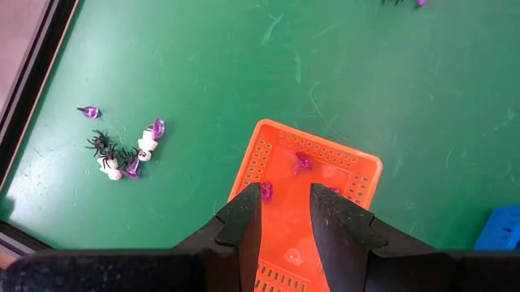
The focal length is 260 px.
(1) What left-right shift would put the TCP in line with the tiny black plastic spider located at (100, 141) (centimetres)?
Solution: 21.4cm to the left
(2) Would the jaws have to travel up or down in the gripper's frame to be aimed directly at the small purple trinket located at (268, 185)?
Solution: down
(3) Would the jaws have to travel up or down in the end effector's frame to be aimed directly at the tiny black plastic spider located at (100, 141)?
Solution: down
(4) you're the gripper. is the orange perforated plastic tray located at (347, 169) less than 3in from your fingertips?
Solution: no
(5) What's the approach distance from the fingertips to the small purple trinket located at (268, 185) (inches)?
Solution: 6.1in
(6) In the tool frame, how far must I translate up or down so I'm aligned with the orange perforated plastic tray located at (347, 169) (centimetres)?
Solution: 5.4cm down
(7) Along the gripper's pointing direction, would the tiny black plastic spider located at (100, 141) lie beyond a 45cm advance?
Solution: no
